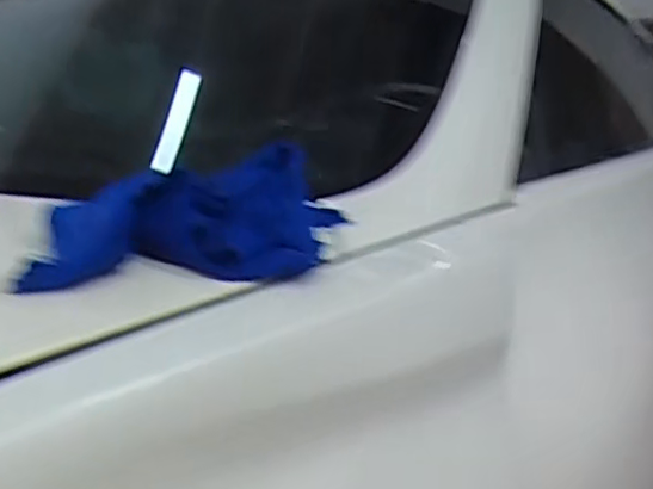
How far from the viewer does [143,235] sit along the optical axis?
0.477 metres

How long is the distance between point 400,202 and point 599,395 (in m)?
0.912

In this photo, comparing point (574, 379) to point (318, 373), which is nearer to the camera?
point (318, 373)

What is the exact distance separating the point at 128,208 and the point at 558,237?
1006mm

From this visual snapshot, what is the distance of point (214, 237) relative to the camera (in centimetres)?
49.2

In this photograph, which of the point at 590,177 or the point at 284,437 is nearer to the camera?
the point at 284,437

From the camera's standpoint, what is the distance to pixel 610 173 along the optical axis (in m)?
1.085

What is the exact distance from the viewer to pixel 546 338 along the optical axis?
1476mm

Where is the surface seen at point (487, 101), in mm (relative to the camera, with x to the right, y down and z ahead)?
(231, -204, 1066)

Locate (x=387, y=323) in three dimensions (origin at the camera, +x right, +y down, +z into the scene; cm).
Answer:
(4.3, 5.6, 52.6)

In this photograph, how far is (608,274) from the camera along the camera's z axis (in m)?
1.500

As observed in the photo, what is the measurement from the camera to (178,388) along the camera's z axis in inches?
15.99

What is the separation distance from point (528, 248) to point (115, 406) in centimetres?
100.1

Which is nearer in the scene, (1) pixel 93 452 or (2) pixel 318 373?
(1) pixel 93 452

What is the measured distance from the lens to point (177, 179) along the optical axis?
52.3cm

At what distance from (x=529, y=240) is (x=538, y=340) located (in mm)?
301

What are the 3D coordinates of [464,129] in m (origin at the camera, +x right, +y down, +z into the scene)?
(0.186, -0.155, 1.001)

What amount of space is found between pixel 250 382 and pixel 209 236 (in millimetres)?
107

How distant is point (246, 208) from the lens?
529 millimetres

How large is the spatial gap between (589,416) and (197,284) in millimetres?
1417

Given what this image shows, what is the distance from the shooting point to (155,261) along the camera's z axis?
1.577 ft

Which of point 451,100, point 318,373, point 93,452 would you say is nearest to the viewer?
point 93,452

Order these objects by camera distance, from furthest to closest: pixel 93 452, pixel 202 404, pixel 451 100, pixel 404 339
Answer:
pixel 451 100 > pixel 404 339 > pixel 202 404 > pixel 93 452
